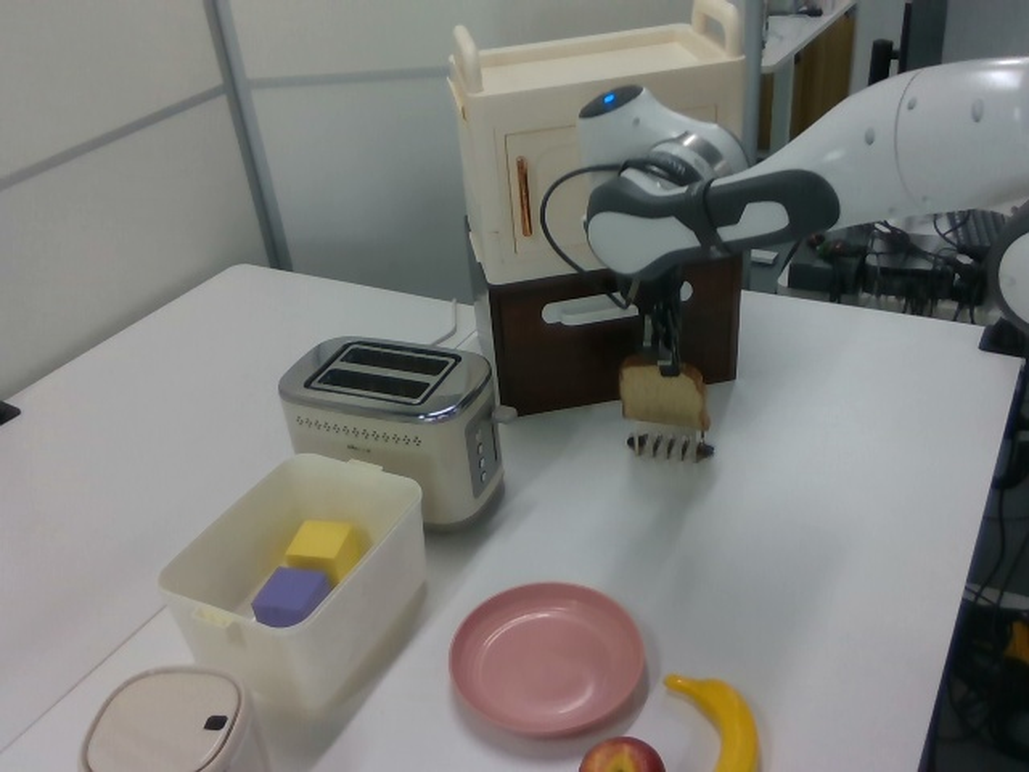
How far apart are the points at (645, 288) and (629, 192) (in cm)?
20.8
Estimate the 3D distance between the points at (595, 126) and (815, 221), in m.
0.276
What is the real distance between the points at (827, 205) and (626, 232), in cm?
18.8
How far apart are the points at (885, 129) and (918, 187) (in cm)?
5.0
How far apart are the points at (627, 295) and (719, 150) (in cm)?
22.1
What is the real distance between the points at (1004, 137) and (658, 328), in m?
0.487
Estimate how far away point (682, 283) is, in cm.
109.5
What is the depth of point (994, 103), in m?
0.667
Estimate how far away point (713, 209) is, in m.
0.823
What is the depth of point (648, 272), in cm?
92.0
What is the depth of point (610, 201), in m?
0.895
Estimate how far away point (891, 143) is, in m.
0.728
